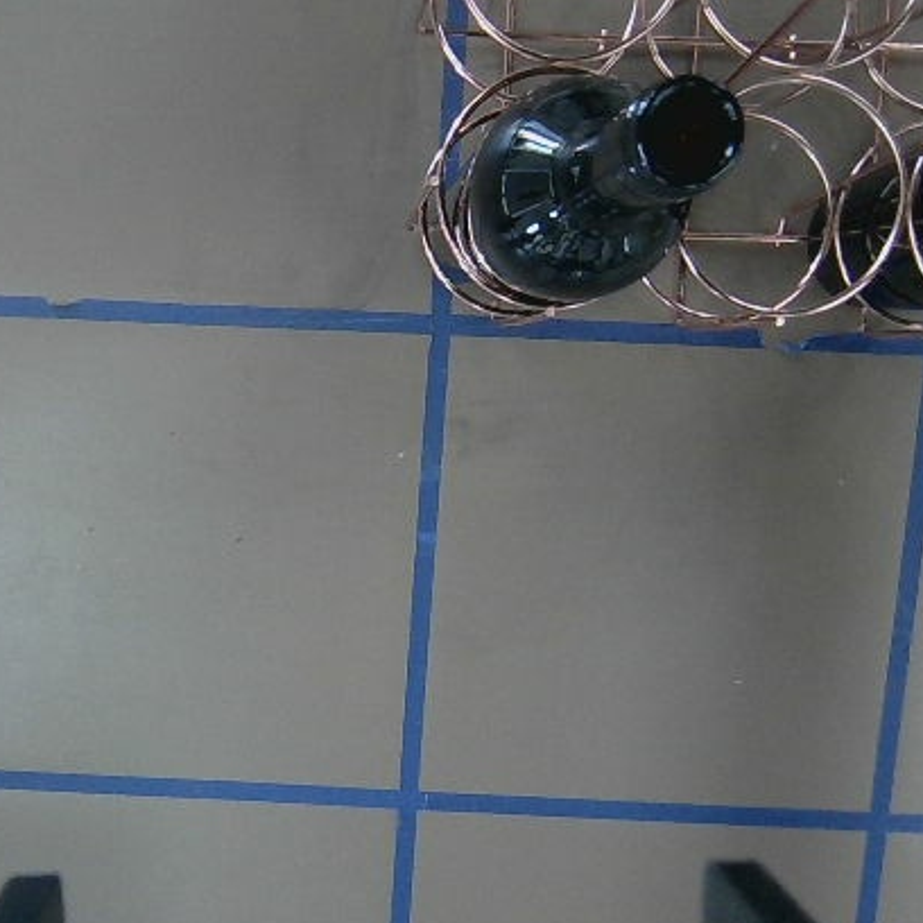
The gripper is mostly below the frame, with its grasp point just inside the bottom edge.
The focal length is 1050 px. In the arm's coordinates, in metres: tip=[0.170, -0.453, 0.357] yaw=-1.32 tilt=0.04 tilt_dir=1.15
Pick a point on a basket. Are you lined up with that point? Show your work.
Basket: at (442, 209)
Going straight down, the gripper lands at: (346, 570)
Error right in the picture: about 0.036 m
Error up in the picture: about 0.151 m
Picture right, in the arm's axes = (cos(yaw), sin(yaw)) = (cos(-1.32), sin(-1.32)) = (0.248, -0.969)
Picture up, in the arm's axes = (-sin(yaw), cos(yaw)) = (0.969, 0.248)
Move = error right * picture right + error up * picture up = 0.036 * (0.248, -0.969) + 0.151 * (0.969, 0.248) = (0.155, 0.003) m
Target = tip + move = (0.170, -0.453) + (0.155, 0.003) = (0.325, -0.450) m
Length of the move = sqrt(0.155^2 + 0.003^2) = 0.155 m
Lined up (within 0.02 m)? 0.155 >= 0.02, so no
